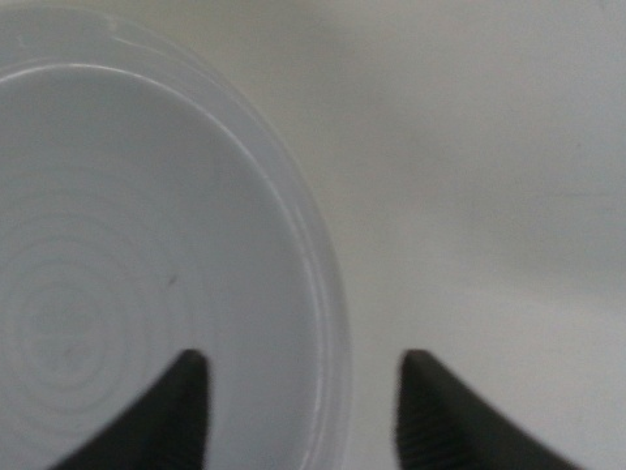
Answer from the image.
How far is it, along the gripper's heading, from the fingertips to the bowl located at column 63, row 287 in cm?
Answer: Approx. 6.9 cm
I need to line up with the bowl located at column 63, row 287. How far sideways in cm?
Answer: 7.3 cm to the left
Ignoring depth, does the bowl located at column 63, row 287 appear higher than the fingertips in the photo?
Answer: Yes
